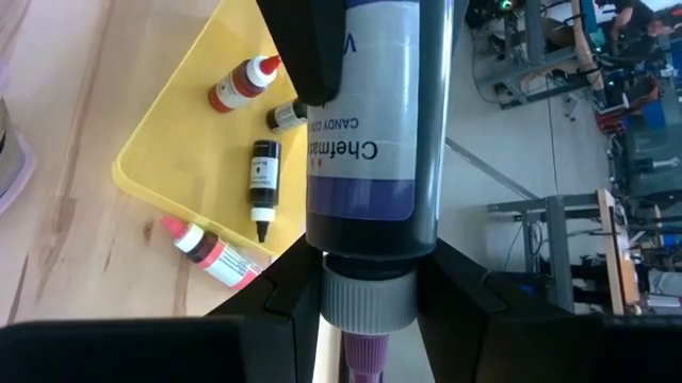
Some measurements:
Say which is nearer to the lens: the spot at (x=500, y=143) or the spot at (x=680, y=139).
The spot at (x=500, y=143)
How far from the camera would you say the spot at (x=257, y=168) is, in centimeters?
Approximately 41 centimetres
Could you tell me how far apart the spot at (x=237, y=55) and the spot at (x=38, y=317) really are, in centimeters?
Approximately 33 centimetres
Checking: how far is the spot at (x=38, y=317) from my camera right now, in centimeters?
Approximately 28 centimetres
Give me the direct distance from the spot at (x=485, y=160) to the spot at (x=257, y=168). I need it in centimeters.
Approximately 291 centimetres
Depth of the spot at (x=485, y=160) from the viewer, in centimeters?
Approximately 298 centimetres
